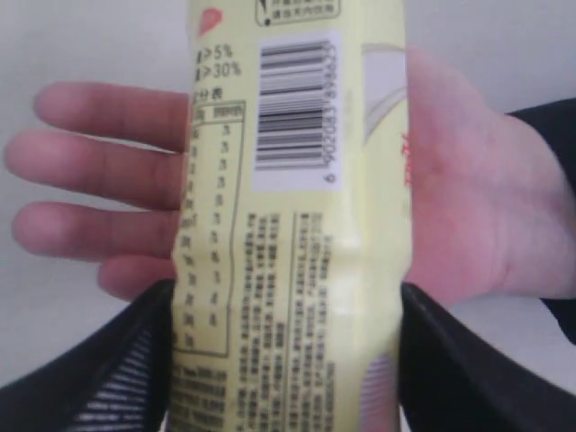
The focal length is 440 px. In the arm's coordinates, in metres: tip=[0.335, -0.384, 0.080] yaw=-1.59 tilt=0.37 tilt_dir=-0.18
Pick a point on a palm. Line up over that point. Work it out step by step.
Palm: at (468, 207)
Going straight down, the gripper lands at: (292, 313)
Error right in the picture ≈ 0.057 m
Error up in the picture ≈ 0.028 m
Picture right, in the arm's axes = (cos(yaw), sin(yaw)) = (cos(-1.59), sin(-1.59)) = (-0.019, -1.000)
Picture up, in the arm's axes = (-sin(yaw), cos(yaw)) = (1.000, -0.019)
Move = error right × picture right + error up × picture up = 0.057 × (-0.019, -1.000) + 0.028 × (1.000, -0.019) = (0.027, -0.058) m
Goal = tip + move = (0.335, -0.384) + (0.027, -0.058) = (0.362, -0.442) m
Distance to move = √(0.027² + (-0.058)²) = 0.064 m
Lined up to begin with (within 0.02 m)? 0.064 ≥ 0.02, so no
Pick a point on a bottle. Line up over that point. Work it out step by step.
Bottle: at (297, 226)
Going straight down, the gripper lands at: (292, 313)
Error right in the picture ≈ -0.001 m
Error up in the picture ≈ 0.026 m
Picture right, in the arm's axes = (cos(yaw), sin(yaw)) = (cos(-1.59), sin(-1.59)) = (-0.019, -1.000)
Picture up, in the arm's axes = (-sin(yaw), cos(yaw)) = (1.000, -0.019)
Move = error right × picture right + error up × picture up = -0.001 × (-0.019, -1.000) + 0.026 × (1.000, -0.019) = (0.026, 0.001) m
Goal = tip + move = (0.335, -0.384) + (0.026, 0.001) = (0.361, -0.383) m
Distance to move = √(0.026² + 0.001²) = 0.026 m
Lined up to begin with (within 0.02 m)? 0.026 ≥ 0.02, so no
